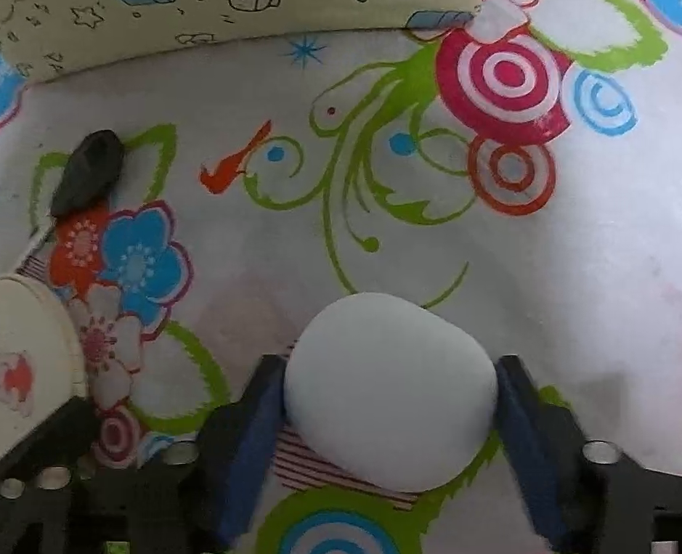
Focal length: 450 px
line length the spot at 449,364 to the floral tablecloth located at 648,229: 84 millimeters
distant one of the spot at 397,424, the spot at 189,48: The spot at 189,48
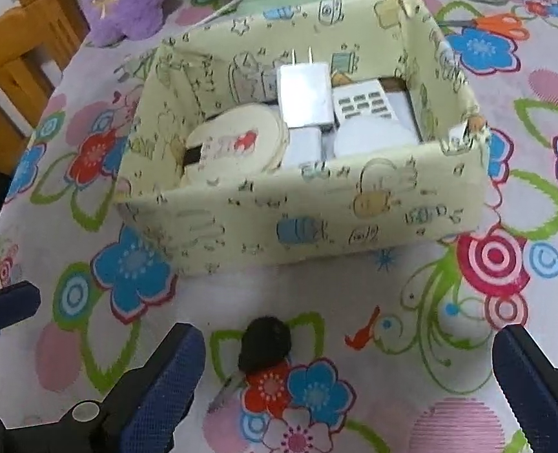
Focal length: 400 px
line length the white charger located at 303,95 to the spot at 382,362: 185 millimeters
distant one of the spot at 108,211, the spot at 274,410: The spot at 108,211
